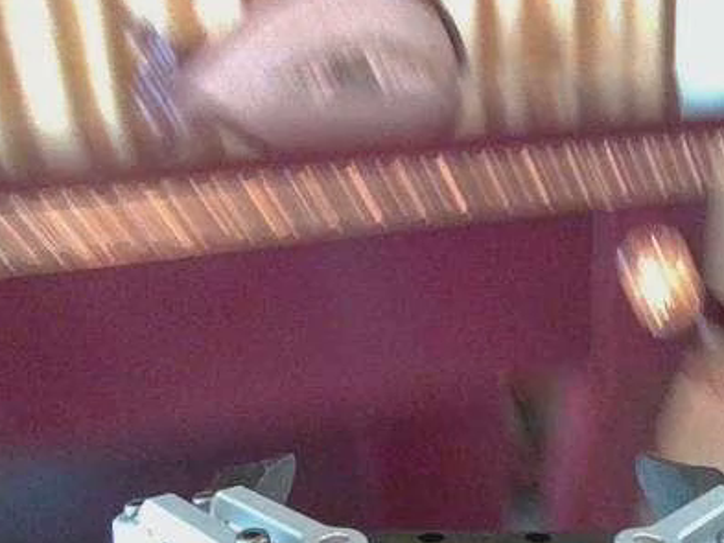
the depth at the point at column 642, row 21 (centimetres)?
Estimated at 245.5 cm.
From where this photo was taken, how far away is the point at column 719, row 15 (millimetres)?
Maybe 1897 mm.
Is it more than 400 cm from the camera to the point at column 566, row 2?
no
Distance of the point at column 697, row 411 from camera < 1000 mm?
no
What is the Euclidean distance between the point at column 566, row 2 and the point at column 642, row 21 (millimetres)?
Roughly 293 mm.
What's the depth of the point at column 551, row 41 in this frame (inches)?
The point at column 551, row 41 sits about 96.0 in away.
